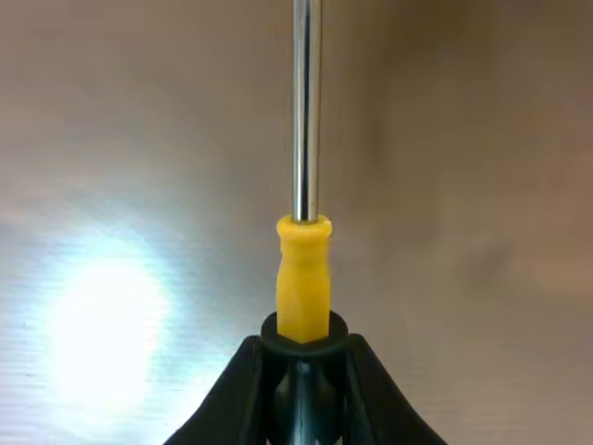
Estimate how far from the lens point (421,37) is.
a: 6 inches
b: 3 inches
a
What depth does the camera see point (14,288) at?
a: 2 inches
b: 3 inches
c: 7 inches
c
What's the distance to point (458,85) from the camera position?
a: 13 inches
b: 6 inches
c: 3 inches
b
